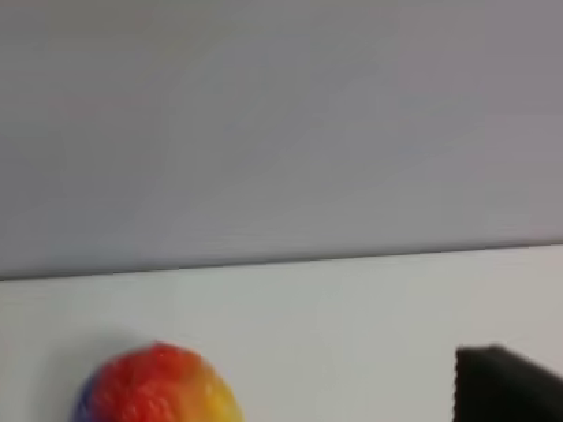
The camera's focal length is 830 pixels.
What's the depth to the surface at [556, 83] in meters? 0.365 metres, roughly.
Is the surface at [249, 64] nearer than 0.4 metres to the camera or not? Yes
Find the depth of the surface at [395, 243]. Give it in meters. I'd say 0.455 metres.
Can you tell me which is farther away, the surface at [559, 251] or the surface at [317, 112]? The surface at [559, 251].
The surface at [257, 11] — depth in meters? 0.295 metres or so.
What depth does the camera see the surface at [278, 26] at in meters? 0.303 metres, roughly.
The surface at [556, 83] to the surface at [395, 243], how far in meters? 0.126 metres
